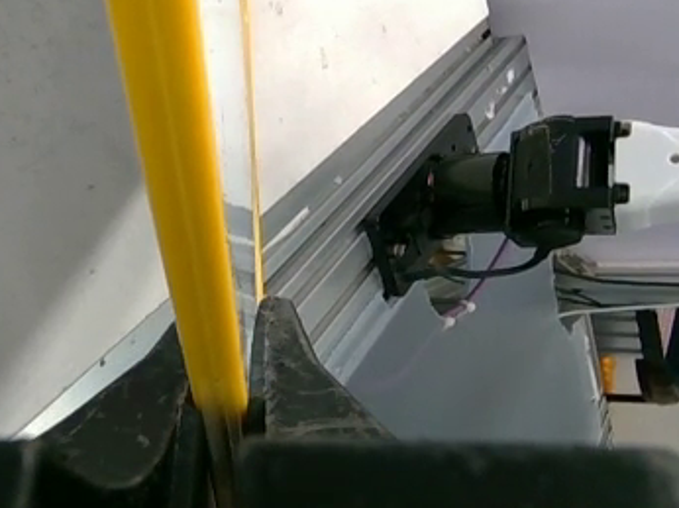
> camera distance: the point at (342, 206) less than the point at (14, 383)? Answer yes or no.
No
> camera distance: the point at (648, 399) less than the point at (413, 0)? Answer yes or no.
No
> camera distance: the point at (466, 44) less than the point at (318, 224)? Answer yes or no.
No
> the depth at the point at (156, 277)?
That's 371 mm.
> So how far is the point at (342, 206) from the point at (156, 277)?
About 182 mm.
